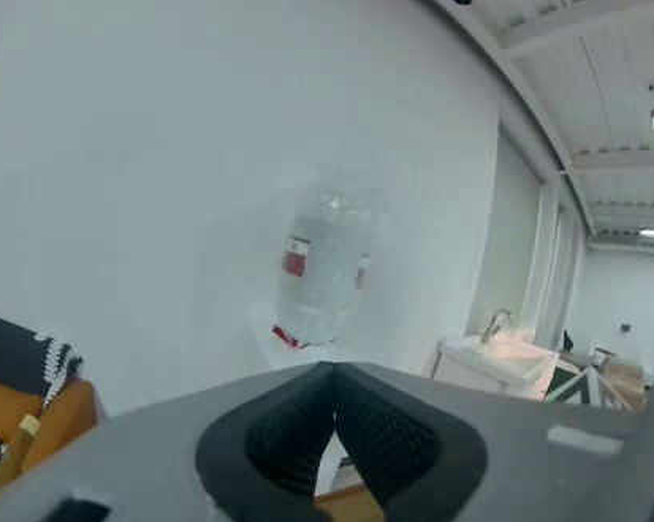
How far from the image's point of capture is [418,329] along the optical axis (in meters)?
1.166

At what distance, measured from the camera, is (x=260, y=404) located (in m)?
0.079

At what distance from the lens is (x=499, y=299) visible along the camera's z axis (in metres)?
1.935

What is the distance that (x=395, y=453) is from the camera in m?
0.073

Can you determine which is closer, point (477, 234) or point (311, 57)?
point (311, 57)

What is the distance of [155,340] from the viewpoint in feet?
2.187

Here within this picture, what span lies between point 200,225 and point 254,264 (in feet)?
0.696

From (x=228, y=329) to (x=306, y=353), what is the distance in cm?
29.4

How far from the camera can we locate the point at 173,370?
69.9cm

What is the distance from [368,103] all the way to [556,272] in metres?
3.729

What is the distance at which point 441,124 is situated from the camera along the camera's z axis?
1.074 m

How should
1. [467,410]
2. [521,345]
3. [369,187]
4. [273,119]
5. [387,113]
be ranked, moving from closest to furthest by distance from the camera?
1. [467,410]
2. [369,187]
3. [273,119]
4. [387,113]
5. [521,345]

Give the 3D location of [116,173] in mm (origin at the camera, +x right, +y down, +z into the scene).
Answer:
(-629, -252, 554)

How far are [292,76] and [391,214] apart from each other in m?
0.675

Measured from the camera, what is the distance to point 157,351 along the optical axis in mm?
672

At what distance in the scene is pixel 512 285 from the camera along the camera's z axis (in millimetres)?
2056

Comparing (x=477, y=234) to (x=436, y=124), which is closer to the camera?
(x=436, y=124)

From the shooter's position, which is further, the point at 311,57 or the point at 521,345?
the point at 521,345

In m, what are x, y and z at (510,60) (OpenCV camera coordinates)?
(1.290, -1.398, 1.094)

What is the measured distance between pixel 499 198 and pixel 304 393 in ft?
7.478

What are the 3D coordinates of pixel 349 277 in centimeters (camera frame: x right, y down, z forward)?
(5.9, 4.5, 63.2)

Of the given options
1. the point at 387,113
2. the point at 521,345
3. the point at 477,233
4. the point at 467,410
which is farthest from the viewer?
the point at 521,345

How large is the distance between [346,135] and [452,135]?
70.3cm
